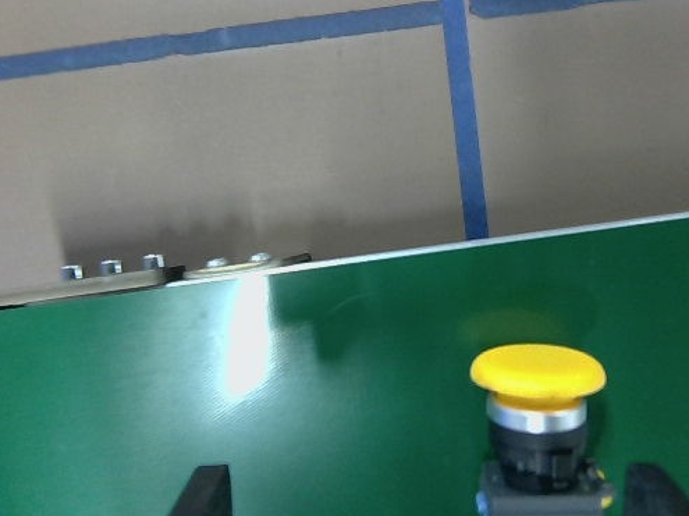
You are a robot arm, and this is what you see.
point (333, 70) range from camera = 277 mm
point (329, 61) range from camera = 277 mm
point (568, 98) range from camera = 270 mm
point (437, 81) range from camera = 274 mm
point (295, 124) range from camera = 280 mm
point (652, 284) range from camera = 205 mm
